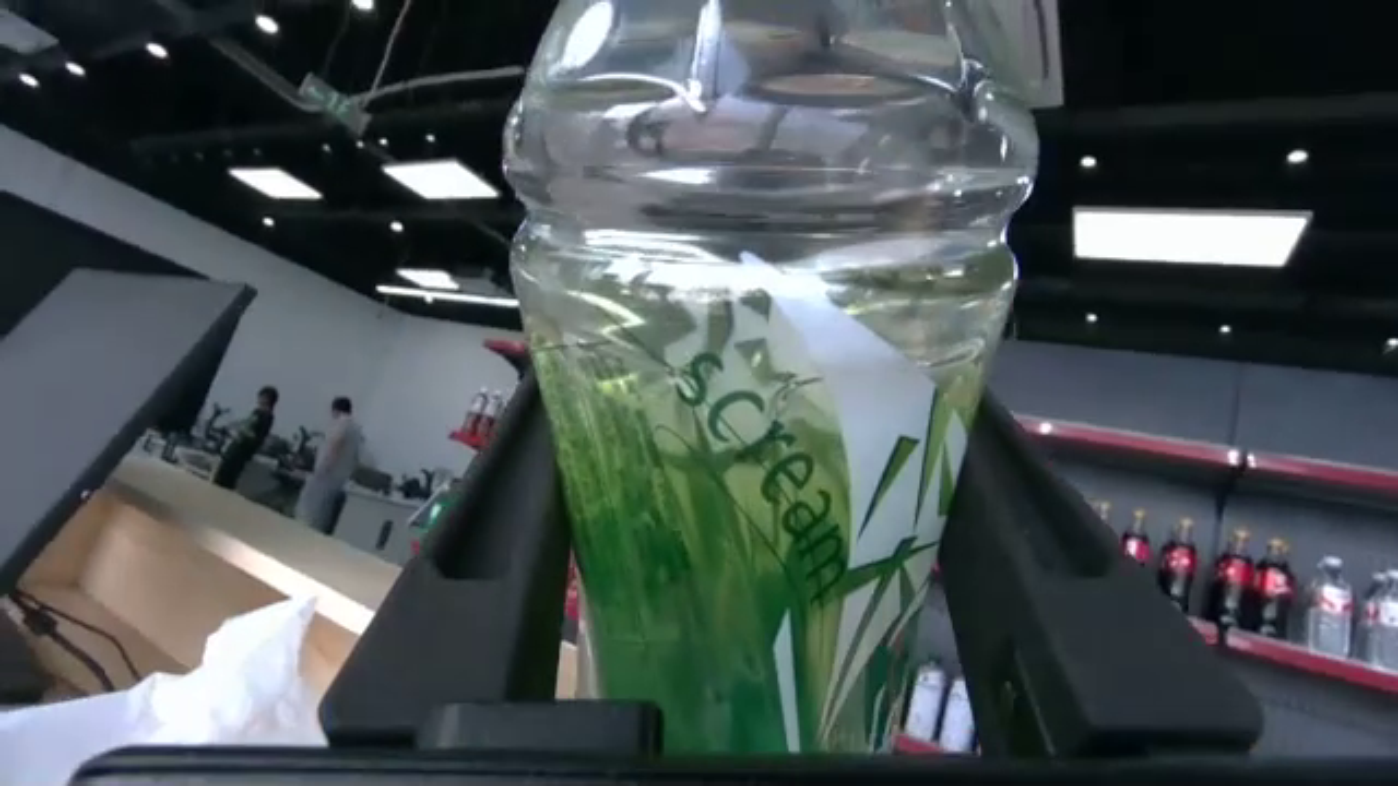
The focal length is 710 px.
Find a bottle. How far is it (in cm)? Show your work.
Pixel: (1333, 597)
Edges: (1329, 557), (1329, 653)
Apparent size = 653 − 557 = 96 px
Physical size ≈ 19.8 cm
Distance from the camera = focal length × physical size ÷ apparent size = 710 × 19.8 ÷ 96 = 146.4 cm
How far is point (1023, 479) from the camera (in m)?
0.089
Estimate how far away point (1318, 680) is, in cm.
144.0
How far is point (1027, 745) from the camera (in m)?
0.072
